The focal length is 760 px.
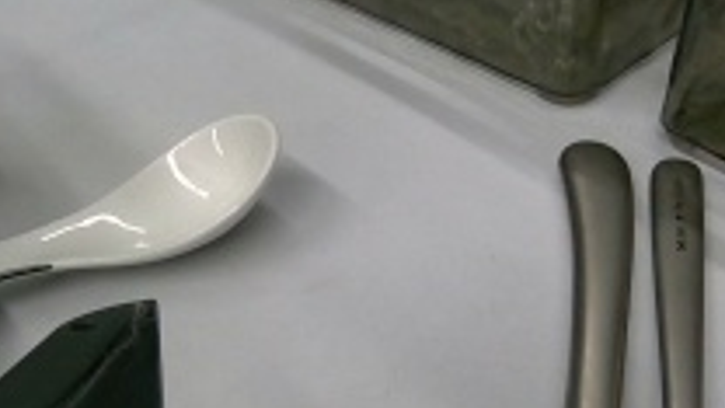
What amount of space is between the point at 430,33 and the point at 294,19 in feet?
0.202

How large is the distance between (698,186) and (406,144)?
83mm

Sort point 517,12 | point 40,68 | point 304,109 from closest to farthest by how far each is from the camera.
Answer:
point 517,12 → point 304,109 → point 40,68

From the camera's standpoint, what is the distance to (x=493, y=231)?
20.0cm

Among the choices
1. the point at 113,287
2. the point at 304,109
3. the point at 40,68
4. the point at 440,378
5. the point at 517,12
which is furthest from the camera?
the point at 40,68

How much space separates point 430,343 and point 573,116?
95 mm

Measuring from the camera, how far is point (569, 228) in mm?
197

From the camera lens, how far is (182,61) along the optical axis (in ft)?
0.948

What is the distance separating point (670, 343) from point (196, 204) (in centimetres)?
12.5

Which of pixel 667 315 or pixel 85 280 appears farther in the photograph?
pixel 85 280

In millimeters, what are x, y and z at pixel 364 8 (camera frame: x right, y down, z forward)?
(1, -72, 292)

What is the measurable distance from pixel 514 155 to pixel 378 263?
5.6 centimetres

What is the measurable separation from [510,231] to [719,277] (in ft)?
0.169

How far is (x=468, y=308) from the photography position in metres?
0.181

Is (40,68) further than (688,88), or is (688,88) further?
(40,68)

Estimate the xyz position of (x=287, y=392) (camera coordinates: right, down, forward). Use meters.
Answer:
(-0.017, 0.043, 0.168)

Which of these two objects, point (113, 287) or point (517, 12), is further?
point (517, 12)

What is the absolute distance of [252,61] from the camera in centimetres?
28.2

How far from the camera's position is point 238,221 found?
216mm

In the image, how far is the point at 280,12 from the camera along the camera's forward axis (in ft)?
1.012

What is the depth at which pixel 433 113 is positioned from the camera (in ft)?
0.796

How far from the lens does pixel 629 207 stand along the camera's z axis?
0.642 feet

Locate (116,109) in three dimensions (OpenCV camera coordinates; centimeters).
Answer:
(-8.5, -3.2, 27.0)
